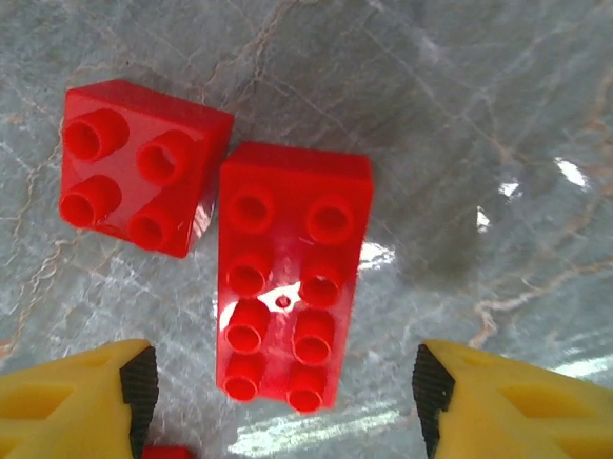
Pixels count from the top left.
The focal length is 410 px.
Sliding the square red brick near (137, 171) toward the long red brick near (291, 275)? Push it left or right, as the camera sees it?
Right.

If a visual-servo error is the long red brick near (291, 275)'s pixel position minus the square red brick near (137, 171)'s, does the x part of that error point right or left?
Right.

